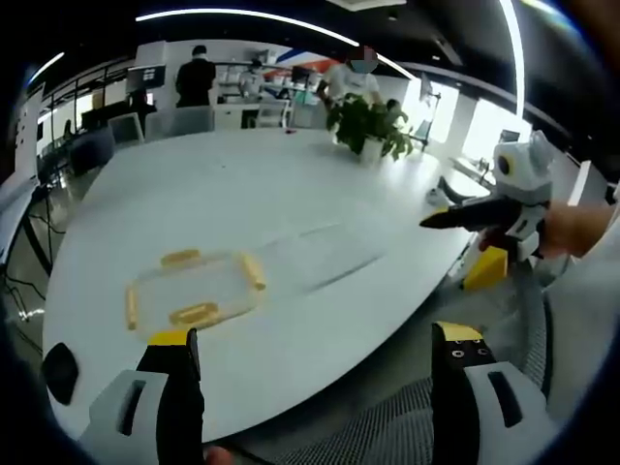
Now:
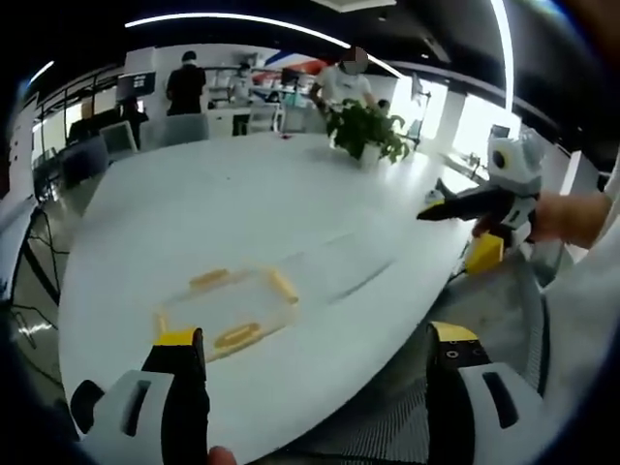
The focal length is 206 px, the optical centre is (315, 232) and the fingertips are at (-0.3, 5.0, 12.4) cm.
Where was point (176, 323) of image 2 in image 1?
[143, 299]
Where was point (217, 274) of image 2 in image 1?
[188, 254]
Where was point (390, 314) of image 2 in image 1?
[370, 311]
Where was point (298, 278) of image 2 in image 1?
[273, 265]
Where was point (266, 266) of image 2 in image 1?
[240, 251]
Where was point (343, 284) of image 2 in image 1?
[322, 274]
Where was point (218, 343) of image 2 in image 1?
[173, 319]
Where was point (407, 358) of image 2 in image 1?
[384, 362]
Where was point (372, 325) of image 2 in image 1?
[347, 320]
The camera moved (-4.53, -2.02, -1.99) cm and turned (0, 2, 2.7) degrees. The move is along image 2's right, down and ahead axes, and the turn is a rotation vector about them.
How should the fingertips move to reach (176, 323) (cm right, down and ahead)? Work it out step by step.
Same point in image 1: (143, 299)
Lens distortion: too large to triangulate
Depth ~ 20.8 cm
Right of the camera ~ -18.6 cm
Down from the camera ~ 12.2 cm
Offset = (right, down, depth) - fingertips = (-18.6, 12.2, 20.8) - (-0.3, 5.0, 12.4) = (-18.3, 7.2, 8.4) cm
Between the fingers? no
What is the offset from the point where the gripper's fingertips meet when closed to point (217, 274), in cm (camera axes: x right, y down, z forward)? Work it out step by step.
Same point in image 1: (188, 254)
Lens distortion: too large to triangulate
Depth ~ 26.3 cm
Right of the camera ~ -13.8 cm
Down from the camera ~ 5.9 cm
Offset = (right, down, depth) - fingertips = (-13.8, 5.9, 26.3) - (-0.3, 5.0, 12.4) = (-13.5, 0.9, 13.9) cm
Between the fingers? no
